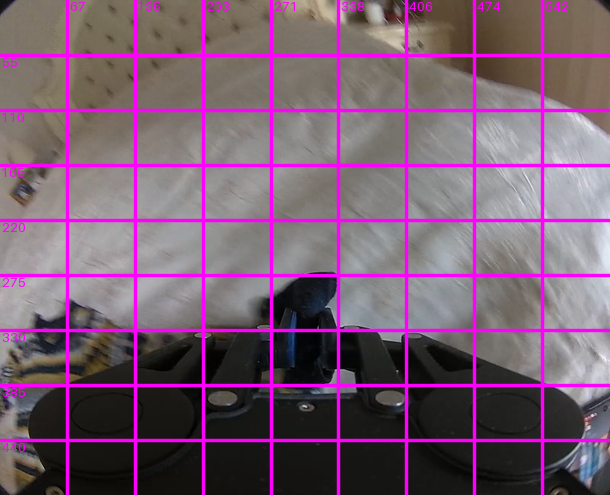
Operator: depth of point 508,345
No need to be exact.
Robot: Roughly 13 cm.
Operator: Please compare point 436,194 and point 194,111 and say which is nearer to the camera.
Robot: Point 436,194 is closest.
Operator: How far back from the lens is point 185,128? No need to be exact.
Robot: 64 cm or so.
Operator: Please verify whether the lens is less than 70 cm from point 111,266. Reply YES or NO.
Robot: YES.
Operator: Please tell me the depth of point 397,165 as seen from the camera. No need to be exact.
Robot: 24 cm, roughly.
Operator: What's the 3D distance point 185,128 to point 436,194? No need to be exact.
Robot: The distance is about 66 cm.
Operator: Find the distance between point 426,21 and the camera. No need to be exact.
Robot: That's 94 cm.
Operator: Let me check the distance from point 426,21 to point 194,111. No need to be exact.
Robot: Estimated: 115 cm.
